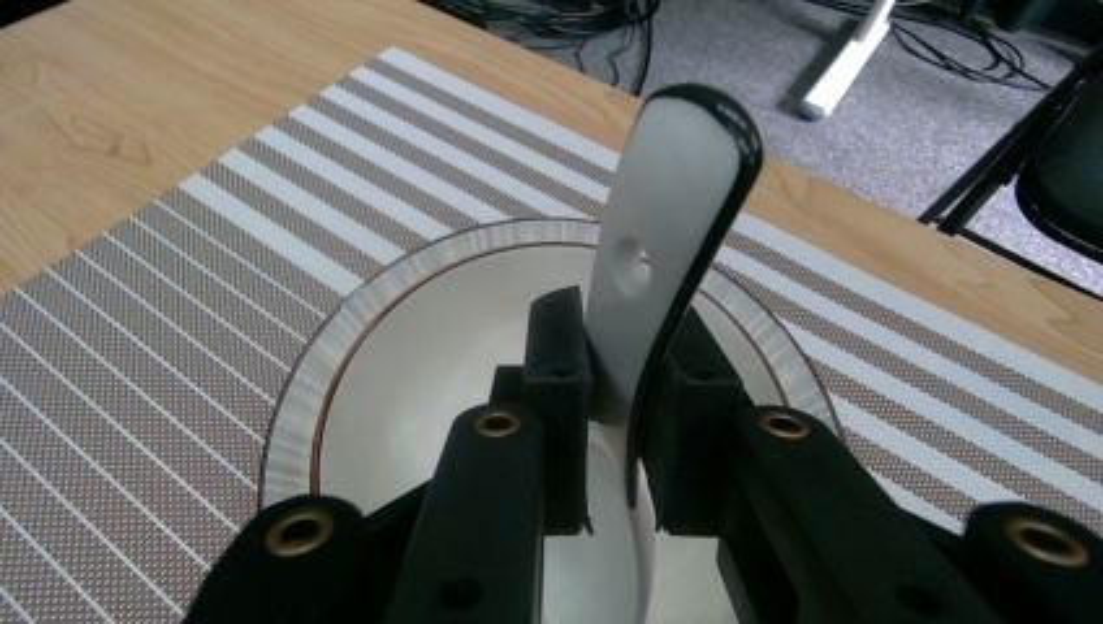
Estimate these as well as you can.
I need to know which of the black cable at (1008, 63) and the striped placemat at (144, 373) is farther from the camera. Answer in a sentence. The black cable is the farther one.
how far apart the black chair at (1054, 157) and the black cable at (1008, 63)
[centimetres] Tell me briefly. Straight line: 125.5 cm.
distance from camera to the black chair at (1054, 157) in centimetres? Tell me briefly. 59.3 cm.
